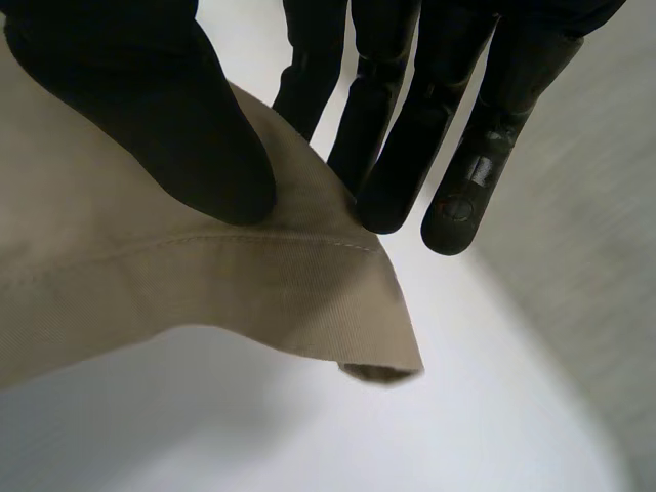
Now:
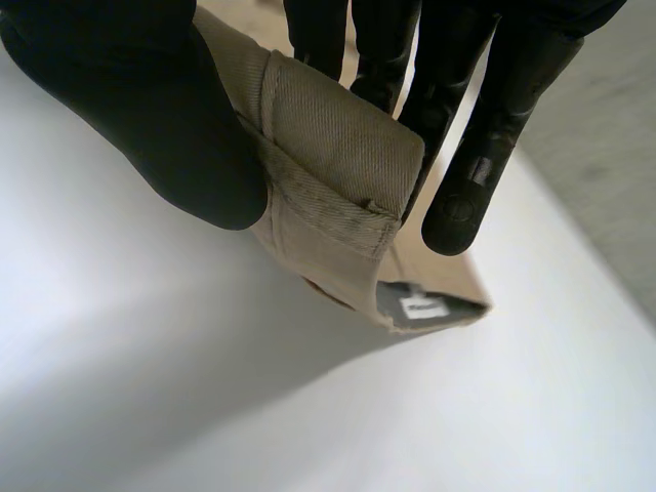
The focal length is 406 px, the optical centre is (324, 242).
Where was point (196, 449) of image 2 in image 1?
out of view
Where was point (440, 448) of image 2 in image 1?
out of view
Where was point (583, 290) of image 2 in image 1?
[452, 316]
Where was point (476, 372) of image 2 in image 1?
[298, 449]
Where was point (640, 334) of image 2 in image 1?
[509, 361]
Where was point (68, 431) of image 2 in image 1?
out of view
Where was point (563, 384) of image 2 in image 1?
[423, 441]
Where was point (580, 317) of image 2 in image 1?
[448, 348]
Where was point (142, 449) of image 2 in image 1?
out of view
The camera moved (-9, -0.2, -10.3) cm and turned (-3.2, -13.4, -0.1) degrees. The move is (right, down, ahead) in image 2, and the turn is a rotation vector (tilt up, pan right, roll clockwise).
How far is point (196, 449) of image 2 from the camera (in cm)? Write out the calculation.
Same point in image 1: out of view, so can't triangulate
Depth by eye ≈ 20.5 cm
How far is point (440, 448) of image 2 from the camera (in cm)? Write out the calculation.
Same point in image 1: out of view, so can't triangulate
Depth by eye ≈ 28.7 cm
